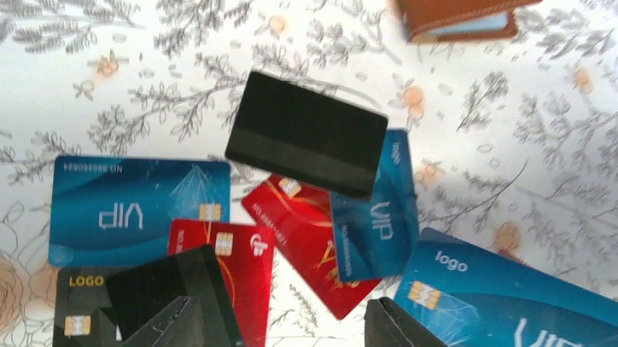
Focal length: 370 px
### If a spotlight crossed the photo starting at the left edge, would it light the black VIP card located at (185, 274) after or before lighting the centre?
before

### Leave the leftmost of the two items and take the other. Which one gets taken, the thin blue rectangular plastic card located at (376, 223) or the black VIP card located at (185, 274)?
the thin blue rectangular plastic card

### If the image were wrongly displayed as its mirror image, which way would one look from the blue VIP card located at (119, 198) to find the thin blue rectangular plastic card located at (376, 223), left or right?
left

